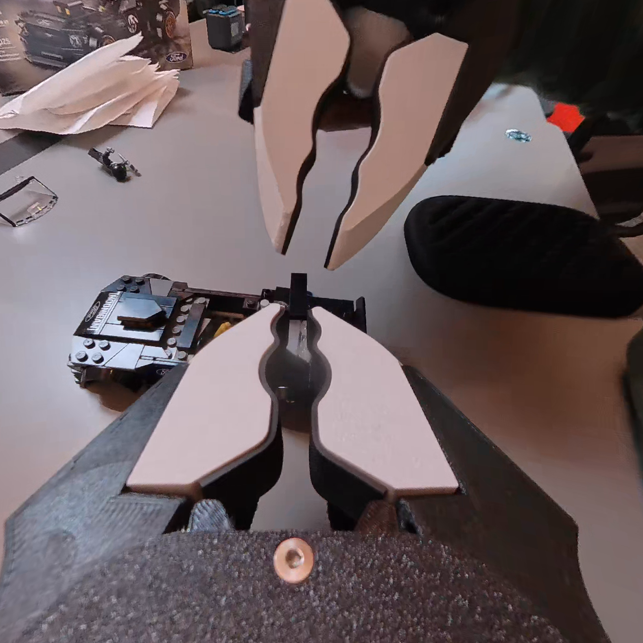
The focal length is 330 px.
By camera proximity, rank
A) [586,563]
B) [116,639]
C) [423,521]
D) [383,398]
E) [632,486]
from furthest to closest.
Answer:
[632,486] > [586,563] > [383,398] > [423,521] > [116,639]

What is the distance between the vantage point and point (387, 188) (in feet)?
0.45

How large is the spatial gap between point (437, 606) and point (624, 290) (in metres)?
0.30

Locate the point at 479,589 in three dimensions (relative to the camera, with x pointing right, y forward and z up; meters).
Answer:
(0.022, 0.047, -0.038)

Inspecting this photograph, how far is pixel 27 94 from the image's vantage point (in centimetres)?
30.4

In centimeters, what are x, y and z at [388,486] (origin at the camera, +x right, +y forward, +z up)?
(1.3, 6.3, -3.2)

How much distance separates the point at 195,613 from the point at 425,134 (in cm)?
15.4

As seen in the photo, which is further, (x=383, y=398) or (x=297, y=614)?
(x=383, y=398)

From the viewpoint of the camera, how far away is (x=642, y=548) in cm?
16.3

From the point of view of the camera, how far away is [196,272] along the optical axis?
0.24 m

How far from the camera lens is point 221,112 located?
433 millimetres

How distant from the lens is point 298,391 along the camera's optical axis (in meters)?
0.17

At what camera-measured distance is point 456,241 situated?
10.75 inches

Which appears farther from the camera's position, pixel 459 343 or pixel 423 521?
pixel 459 343

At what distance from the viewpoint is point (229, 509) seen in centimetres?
6.8

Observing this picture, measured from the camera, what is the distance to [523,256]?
10.54 inches

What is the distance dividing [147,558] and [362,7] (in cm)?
18.6

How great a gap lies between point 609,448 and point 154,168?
1.406 feet

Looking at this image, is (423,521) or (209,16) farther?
(209,16)

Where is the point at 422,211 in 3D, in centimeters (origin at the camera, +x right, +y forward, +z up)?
(8.8, 30.2, 9.7)

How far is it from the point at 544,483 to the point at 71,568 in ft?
0.68

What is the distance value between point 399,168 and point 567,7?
0.15 m

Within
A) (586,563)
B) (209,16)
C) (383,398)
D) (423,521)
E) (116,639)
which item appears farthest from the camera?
(209,16)
